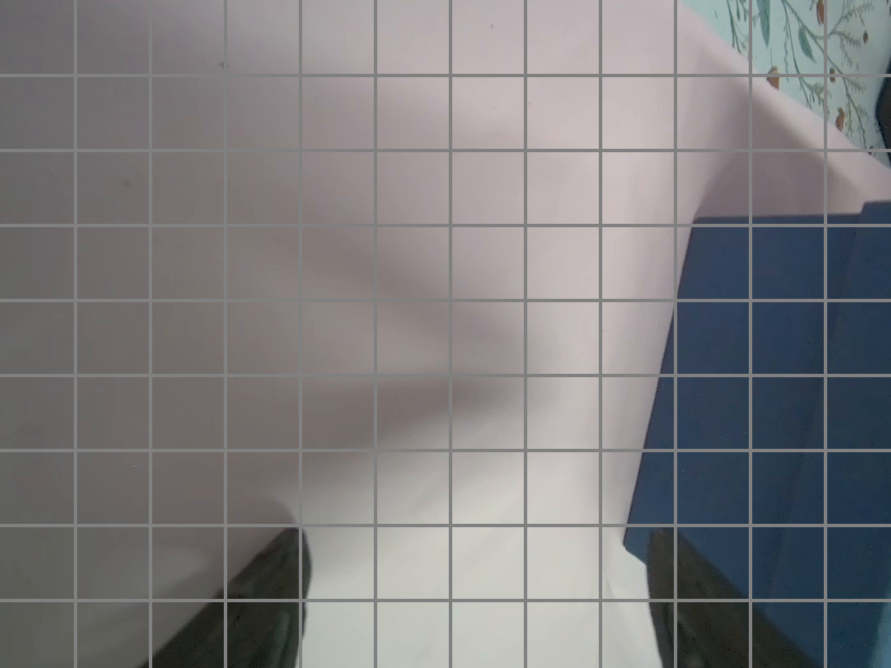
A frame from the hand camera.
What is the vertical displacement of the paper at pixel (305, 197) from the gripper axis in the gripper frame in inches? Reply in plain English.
Around 2.7 inches up, I think.
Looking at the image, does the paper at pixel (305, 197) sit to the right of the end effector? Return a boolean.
False
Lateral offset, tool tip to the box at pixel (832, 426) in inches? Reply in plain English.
About 4.0 inches to the right.
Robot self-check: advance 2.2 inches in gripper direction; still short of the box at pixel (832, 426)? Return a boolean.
False
